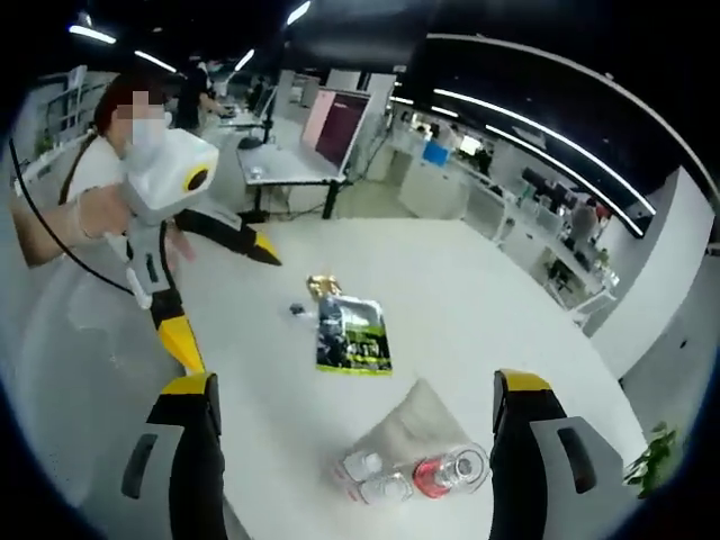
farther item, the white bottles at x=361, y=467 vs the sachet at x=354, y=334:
the sachet
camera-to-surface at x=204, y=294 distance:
356 mm
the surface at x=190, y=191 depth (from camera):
159 mm
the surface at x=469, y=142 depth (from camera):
4030 mm
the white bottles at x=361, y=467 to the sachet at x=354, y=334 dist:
256 mm
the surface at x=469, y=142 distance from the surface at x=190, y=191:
5294 mm
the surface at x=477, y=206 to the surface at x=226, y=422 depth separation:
1622 mm
